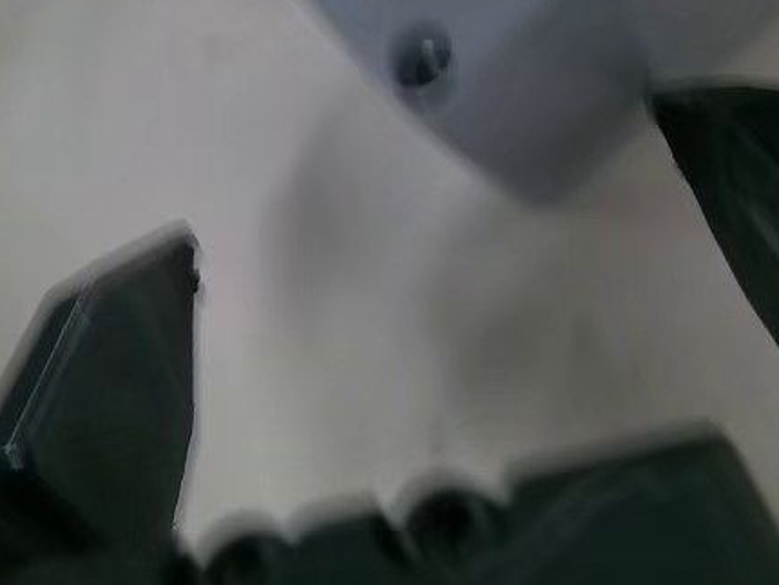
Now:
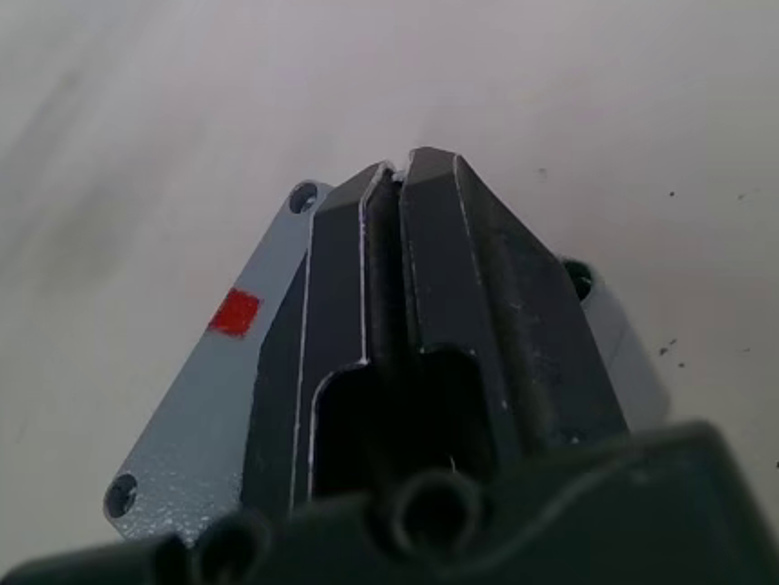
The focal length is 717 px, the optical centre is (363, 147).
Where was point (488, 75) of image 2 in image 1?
out of view
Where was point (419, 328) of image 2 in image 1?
on the gripper
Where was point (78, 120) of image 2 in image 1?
out of view
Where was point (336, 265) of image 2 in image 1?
on the gripper
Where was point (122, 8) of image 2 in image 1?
out of view
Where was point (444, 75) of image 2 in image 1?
out of view
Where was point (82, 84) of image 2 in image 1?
out of view
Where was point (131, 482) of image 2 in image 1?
on the gripper
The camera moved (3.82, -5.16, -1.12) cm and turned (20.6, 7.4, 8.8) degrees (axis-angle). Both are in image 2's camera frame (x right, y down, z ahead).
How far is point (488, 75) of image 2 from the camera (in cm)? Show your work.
Same point in image 1: out of view, so can't triangulate
Estimated depth ≈ 20.4 cm
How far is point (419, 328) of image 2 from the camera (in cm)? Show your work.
Same point in image 1: it moves with the camera, so can't triangulate
Estimated depth ≈ 6.4 cm
